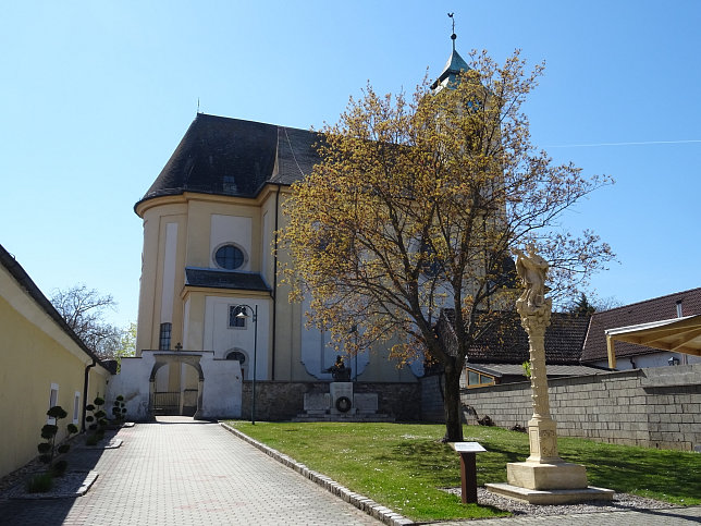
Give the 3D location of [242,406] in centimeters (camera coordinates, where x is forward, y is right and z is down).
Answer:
(3247, -547, 725)

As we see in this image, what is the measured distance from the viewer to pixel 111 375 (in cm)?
3156

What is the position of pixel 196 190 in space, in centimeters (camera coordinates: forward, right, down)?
(4169, -998, -473)

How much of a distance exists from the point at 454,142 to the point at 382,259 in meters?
4.11

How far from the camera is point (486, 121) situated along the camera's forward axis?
64.4 ft

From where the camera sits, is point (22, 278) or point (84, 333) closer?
point (22, 278)

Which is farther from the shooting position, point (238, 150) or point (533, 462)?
point (238, 150)

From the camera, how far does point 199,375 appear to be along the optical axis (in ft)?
106

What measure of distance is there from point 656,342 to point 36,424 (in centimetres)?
1649

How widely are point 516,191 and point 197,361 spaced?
65.1 ft

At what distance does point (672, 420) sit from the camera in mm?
15992

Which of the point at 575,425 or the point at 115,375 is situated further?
the point at 115,375

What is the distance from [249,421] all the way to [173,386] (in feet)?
37.9

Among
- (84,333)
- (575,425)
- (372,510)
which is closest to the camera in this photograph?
(372,510)

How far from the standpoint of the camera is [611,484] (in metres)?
11.1

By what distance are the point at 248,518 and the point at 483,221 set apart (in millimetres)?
13616

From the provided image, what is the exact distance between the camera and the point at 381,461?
14258 millimetres

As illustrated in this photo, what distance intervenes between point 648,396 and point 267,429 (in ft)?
43.2

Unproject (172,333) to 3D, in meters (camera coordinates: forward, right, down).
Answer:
(40.47, -11.20, 4.45)

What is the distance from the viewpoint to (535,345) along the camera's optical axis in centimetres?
1074

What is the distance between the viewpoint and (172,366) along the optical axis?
3891 centimetres

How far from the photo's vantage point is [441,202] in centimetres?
1888

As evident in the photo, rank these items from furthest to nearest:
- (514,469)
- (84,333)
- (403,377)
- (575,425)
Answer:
(84,333)
(403,377)
(575,425)
(514,469)
